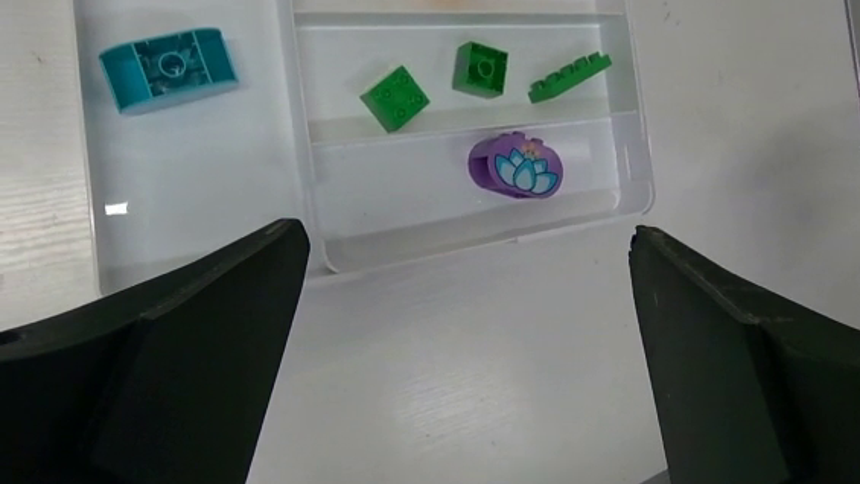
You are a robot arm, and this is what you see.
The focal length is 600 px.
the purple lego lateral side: right
